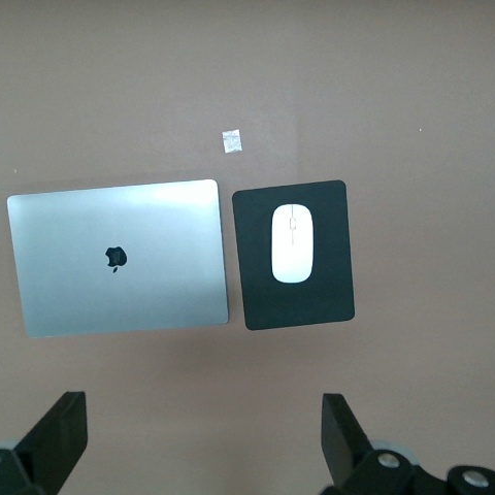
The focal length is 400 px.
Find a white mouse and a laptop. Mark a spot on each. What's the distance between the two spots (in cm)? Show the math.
White mouse: pixel (292, 246), depth ≈ 58.0 cm
Laptop: pixel (127, 258), depth ≈ 57.7 cm
Difference in the image plane ≈ 23.9 cm
Depth difference = 58.0 - 57.7 = 0.3 cm
Straight-line distance = √(difference in the image plane² + depth difference²) = √(23.9² + 0.3²) = 23.9 cm
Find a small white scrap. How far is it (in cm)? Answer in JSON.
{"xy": [230, 136], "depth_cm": 56.2}
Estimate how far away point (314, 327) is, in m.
0.597
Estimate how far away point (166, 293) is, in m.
0.583
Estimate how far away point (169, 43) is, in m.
0.546
